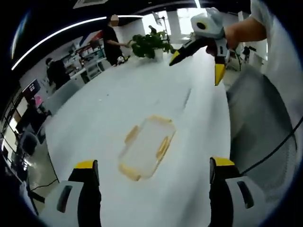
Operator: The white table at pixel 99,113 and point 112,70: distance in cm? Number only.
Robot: 70.5
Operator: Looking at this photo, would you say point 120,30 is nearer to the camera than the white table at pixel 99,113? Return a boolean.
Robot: false
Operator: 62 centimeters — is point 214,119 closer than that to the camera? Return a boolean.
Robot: true
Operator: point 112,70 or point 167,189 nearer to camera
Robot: point 167,189
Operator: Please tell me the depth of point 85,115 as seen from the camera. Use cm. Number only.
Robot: 43.6
